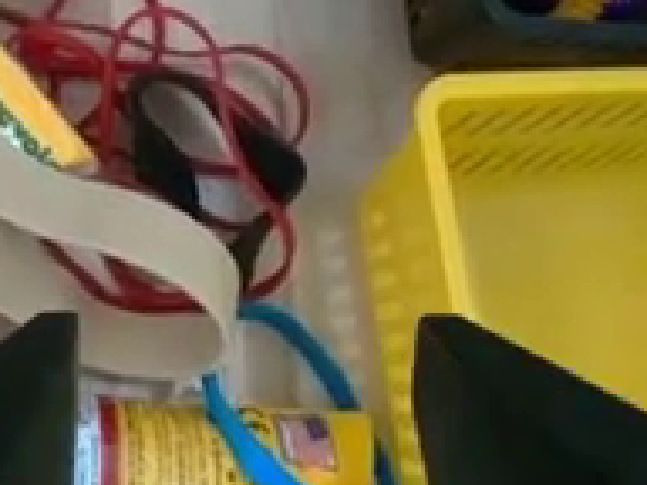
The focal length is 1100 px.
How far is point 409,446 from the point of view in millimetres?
260

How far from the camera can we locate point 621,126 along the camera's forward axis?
0.887 feet

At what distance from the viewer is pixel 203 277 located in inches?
8.39

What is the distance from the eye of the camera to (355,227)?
27.5 centimetres

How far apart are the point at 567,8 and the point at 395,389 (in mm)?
106

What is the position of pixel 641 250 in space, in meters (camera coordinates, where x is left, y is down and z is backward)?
(-0.083, 0.002, -0.310)

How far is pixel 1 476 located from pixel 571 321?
24.1 cm

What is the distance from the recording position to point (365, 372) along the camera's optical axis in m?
0.269

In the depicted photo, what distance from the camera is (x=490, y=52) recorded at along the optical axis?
254 millimetres

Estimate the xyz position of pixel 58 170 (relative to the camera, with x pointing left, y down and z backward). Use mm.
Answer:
(52, -14, -210)

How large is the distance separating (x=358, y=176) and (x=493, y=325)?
0.050m

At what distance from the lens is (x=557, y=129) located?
260mm

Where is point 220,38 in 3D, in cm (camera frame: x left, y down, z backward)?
(2.6, -5.0, -26.8)

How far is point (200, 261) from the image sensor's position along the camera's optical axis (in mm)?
213

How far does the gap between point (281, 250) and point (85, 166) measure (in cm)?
6.3

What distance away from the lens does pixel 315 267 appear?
10.55 inches

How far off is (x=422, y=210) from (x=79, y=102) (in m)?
0.082
